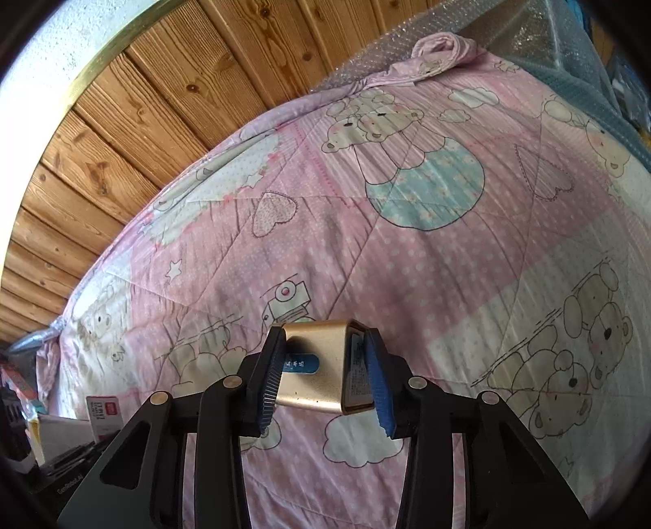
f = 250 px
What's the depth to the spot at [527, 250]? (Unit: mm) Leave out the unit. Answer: 138
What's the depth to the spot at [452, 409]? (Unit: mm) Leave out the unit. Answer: 60
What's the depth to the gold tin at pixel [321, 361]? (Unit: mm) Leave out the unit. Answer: 108
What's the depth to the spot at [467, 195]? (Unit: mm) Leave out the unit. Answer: 169
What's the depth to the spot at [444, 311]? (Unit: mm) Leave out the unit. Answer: 146
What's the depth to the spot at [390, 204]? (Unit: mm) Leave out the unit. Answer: 188
